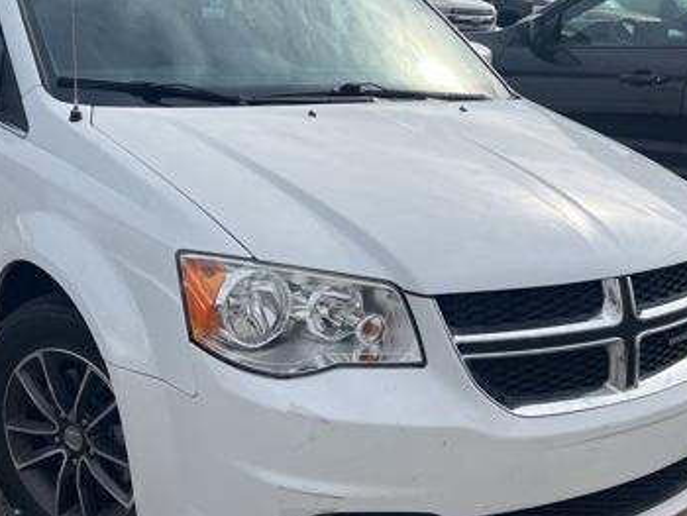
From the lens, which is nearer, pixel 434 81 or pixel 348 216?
pixel 348 216

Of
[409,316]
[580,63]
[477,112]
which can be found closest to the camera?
[409,316]

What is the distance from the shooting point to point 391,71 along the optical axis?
141 inches

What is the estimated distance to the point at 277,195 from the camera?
2.44 m

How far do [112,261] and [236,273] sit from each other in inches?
14.6

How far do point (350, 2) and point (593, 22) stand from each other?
8.31ft

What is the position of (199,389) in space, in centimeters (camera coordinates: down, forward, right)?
(28, 220, -31)

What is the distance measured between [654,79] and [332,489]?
392 centimetres

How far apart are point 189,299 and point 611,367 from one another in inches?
39.9

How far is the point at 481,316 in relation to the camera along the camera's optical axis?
2.34 metres

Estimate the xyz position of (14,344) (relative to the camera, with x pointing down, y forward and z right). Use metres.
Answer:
(0.23, 2.74, -0.89)

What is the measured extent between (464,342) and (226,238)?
1.85 feet

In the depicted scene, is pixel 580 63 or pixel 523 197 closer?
pixel 523 197

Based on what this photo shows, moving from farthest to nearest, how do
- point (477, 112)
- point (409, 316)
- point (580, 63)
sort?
point (580, 63) → point (477, 112) → point (409, 316)

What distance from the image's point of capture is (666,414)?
8.52 feet

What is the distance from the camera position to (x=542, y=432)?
2.33 metres

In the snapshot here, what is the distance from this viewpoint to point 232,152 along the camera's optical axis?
103 inches

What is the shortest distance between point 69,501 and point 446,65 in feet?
6.71

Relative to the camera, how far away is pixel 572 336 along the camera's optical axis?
2433 mm

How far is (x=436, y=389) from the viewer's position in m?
2.25

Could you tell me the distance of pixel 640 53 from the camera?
5.60 meters

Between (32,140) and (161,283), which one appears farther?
(32,140)

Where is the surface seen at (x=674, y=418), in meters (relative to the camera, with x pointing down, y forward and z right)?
(0.39, 2.63, 0.80)
